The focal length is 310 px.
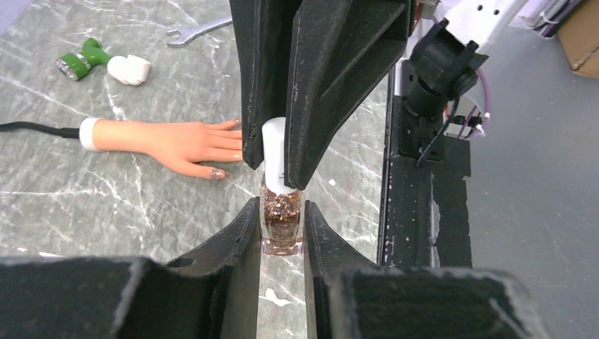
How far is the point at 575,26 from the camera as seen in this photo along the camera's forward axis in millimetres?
567

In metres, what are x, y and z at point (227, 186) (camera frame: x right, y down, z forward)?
(-0.103, 0.022, 0.440)

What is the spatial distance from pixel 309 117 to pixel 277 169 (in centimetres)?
2.9

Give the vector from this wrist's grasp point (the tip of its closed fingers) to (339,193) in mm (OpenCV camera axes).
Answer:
(65, 15, 294)

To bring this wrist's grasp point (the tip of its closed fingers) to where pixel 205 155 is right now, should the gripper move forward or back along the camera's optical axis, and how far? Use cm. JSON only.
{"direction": "forward", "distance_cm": 28.3}

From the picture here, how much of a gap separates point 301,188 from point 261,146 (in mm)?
24

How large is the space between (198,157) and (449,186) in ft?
1.21

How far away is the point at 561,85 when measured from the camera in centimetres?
55.0

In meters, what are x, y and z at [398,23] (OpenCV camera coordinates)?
(0.040, -0.059, 0.122)

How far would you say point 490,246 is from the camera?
415 millimetres

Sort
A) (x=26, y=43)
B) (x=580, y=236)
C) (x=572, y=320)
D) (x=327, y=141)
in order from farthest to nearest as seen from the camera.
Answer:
(x=26, y=43) → (x=580, y=236) → (x=572, y=320) → (x=327, y=141)

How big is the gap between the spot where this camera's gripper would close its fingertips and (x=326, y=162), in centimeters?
32.0

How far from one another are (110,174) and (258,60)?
42.6cm

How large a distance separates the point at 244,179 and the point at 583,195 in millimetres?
509

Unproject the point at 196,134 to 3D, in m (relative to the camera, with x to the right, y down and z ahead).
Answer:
(-0.147, -0.053, 0.439)

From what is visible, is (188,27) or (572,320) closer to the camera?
(572,320)

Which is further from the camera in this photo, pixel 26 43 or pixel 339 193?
pixel 26 43

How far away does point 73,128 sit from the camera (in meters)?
0.47

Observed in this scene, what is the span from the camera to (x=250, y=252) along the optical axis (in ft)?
0.28

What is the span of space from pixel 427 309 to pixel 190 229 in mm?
416

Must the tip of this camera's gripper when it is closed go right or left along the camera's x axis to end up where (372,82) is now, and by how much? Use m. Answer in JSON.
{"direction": "right", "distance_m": 0.038}

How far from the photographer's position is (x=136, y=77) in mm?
488

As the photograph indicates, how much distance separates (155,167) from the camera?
0.45m

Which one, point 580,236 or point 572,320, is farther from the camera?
point 580,236

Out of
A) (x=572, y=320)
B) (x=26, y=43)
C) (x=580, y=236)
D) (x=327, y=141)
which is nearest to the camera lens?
(x=327, y=141)

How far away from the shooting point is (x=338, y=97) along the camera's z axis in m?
0.12

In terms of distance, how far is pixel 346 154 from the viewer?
47.2cm
